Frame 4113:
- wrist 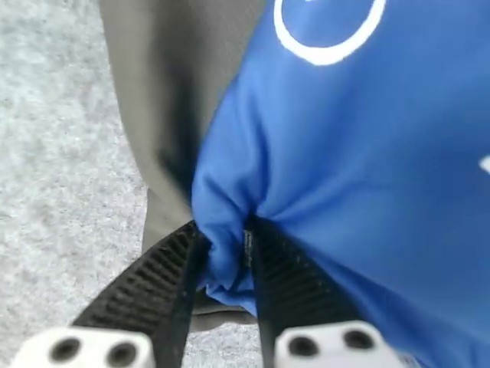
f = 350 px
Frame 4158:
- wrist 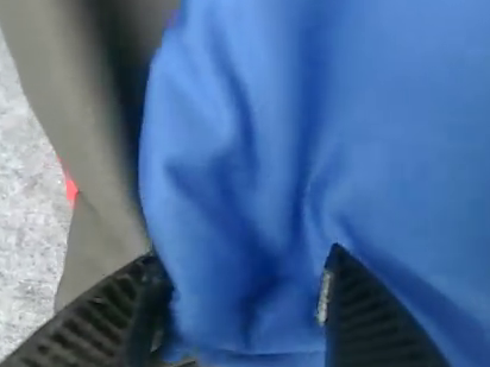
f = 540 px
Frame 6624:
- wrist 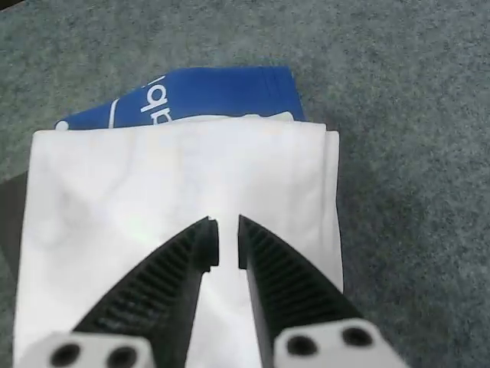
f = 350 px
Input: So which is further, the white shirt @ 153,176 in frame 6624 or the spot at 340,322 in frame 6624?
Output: the white shirt @ 153,176 in frame 6624
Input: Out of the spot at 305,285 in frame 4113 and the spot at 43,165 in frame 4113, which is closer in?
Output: the spot at 305,285 in frame 4113
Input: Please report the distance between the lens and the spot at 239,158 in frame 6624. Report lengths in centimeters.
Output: 18.5 cm
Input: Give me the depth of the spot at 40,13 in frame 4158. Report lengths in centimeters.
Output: 12.5 cm
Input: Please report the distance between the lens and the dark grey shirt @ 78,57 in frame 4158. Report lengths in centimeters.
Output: 13.0 cm
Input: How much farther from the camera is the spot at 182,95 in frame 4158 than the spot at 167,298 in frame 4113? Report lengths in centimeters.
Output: 3.6 cm
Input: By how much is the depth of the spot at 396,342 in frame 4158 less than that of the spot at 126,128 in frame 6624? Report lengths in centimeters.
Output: 9.5 cm
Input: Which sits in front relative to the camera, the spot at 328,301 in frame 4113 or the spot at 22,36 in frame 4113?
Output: the spot at 328,301 in frame 4113
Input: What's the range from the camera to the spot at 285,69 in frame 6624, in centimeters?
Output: 20.8 cm
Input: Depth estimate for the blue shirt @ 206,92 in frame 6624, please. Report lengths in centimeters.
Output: 20.2 cm
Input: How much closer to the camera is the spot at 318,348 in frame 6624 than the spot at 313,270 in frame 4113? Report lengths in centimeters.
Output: 2.9 cm
